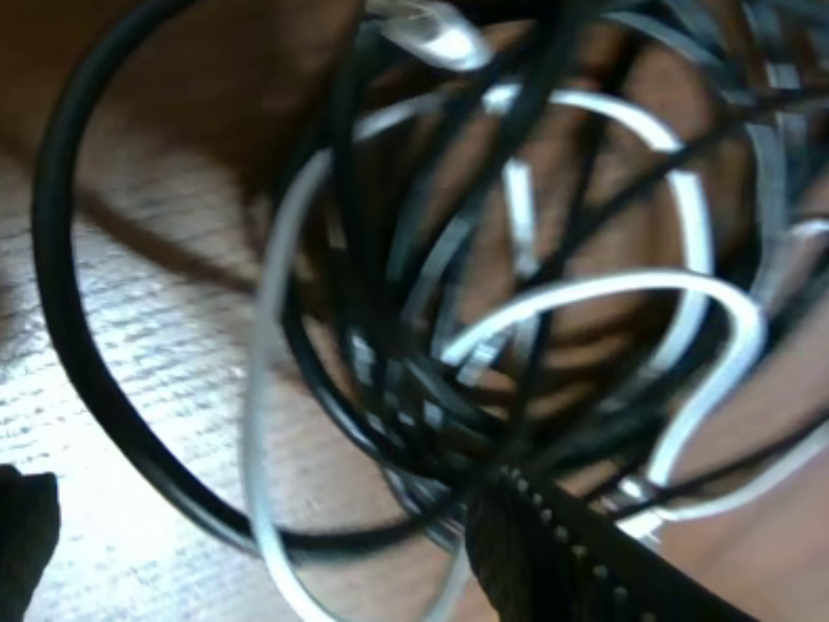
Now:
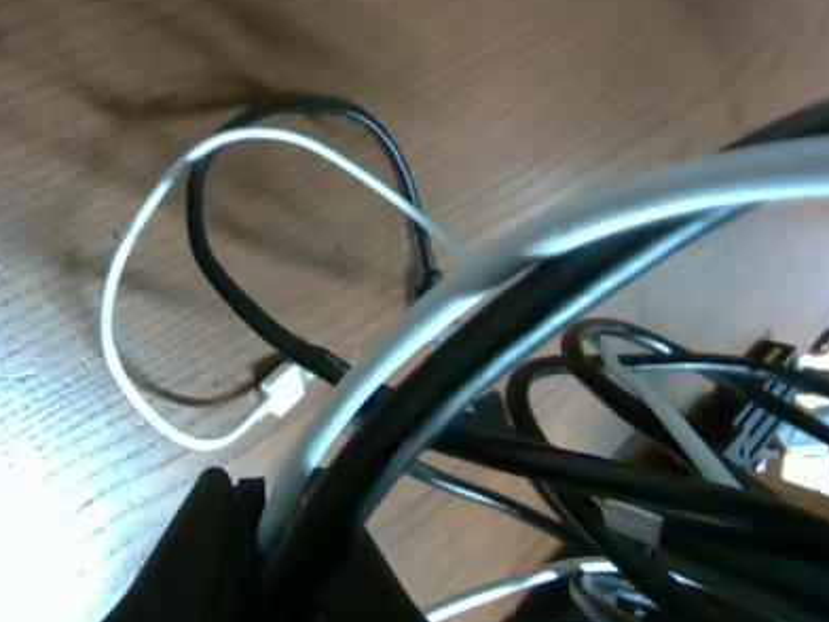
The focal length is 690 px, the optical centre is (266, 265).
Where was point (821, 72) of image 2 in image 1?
out of view
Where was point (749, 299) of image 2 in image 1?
out of view
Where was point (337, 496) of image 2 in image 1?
on the gripper
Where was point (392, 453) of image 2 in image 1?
on the gripper
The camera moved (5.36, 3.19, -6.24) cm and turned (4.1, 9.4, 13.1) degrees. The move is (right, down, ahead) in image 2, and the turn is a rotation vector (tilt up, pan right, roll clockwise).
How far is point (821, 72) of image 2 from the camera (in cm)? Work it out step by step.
Same point in image 1: out of view, so can't triangulate
Depth by eye ≈ 49.8 cm
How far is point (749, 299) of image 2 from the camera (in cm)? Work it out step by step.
Same point in image 1: out of view, so can't triangulate
Depth by eye ≈ 49.7 cm
